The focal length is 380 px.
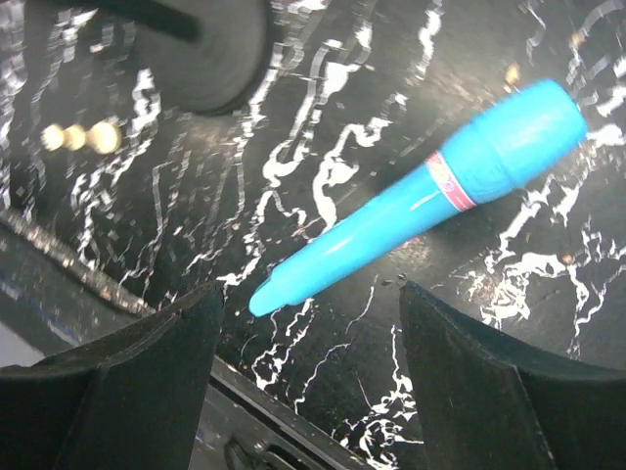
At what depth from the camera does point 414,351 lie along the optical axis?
0.411 feet

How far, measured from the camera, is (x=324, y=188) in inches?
10.63

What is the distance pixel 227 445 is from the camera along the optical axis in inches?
14.44

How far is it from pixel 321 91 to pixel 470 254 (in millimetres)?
144

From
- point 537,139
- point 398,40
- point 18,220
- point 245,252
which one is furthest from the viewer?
point 18,220

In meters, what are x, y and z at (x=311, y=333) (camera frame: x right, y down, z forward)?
(-0.002, 0.074, 0.302)

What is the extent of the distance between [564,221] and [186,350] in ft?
0.717

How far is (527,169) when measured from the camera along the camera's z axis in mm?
187

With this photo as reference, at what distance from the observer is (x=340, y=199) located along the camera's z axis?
26.7 centimetres

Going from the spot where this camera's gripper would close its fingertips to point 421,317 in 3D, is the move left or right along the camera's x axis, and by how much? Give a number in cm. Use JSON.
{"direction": "right", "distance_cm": 3.5}

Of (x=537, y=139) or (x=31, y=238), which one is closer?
(x=537, y=139)

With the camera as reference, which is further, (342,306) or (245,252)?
(245,252)

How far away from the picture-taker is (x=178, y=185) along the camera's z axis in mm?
316

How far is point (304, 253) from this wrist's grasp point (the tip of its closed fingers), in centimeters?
11.1

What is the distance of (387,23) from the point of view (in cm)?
23.0

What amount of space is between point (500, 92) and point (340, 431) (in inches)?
10.77

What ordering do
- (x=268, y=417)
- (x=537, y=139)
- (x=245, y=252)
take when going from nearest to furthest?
(x=537, y=139) → (x=245, y=252) → (x=268, y=417)

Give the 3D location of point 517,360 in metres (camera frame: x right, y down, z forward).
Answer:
(0.039, 0.023, 0.073)

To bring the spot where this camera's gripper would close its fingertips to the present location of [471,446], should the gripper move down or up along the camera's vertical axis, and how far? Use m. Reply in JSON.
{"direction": "down", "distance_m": 0.025}

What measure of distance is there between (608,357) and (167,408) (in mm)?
255

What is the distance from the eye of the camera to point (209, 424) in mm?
371

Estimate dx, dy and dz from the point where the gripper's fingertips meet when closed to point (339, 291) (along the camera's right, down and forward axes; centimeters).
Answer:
(2.1, 1.9, 13.5)

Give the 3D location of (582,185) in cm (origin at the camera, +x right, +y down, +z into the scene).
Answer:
(15.1, -3.0, 21.4)

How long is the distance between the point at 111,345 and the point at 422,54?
0.738 feet

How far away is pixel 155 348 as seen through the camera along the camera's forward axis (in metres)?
0.085

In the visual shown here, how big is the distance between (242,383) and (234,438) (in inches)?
2.44

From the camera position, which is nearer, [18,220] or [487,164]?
[487,164]
